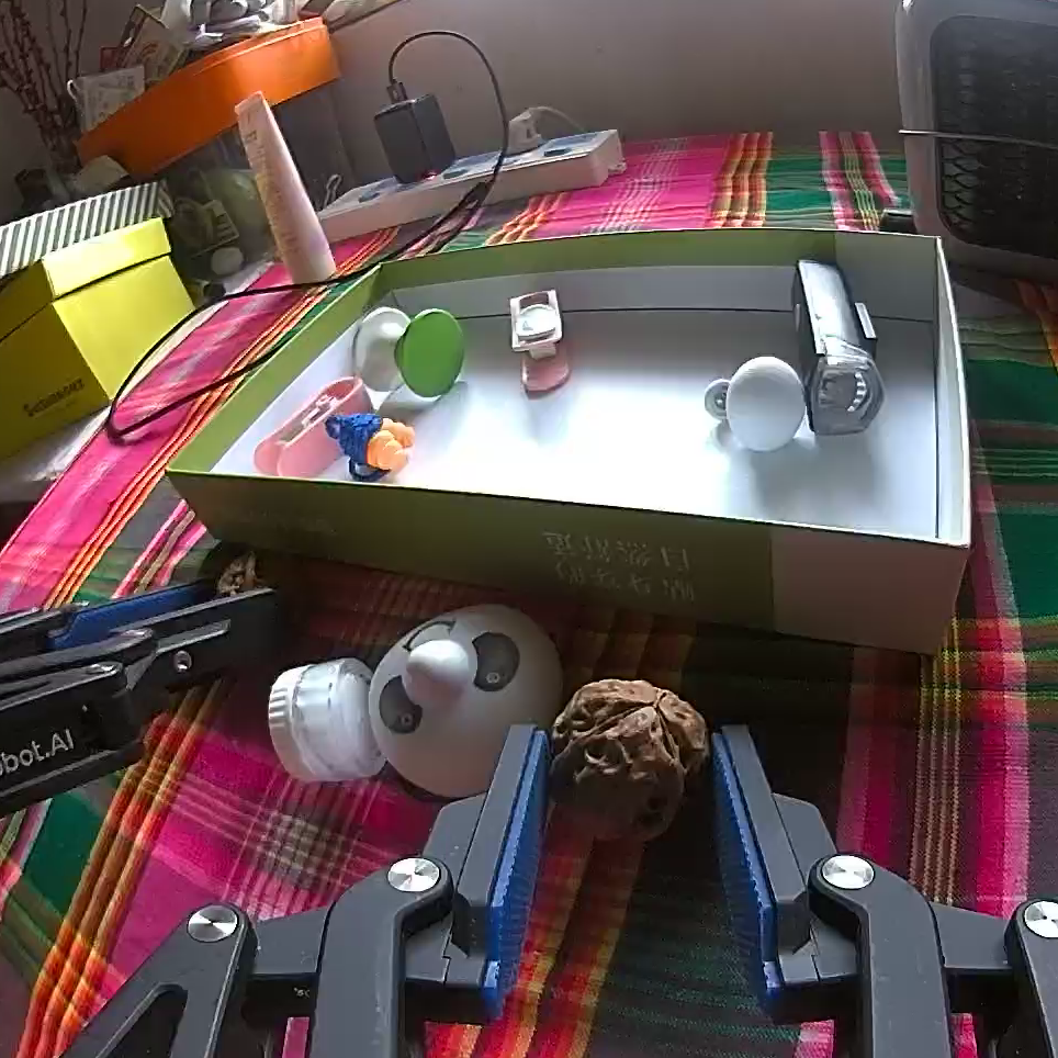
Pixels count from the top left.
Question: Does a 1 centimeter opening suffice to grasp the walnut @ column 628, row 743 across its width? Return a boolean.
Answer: False

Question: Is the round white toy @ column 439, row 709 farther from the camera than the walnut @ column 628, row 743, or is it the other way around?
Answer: The round white toy

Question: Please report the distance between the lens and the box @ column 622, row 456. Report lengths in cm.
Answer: 20.0 centimeters

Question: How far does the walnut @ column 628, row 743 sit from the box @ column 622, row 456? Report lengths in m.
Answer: 0.111 meters

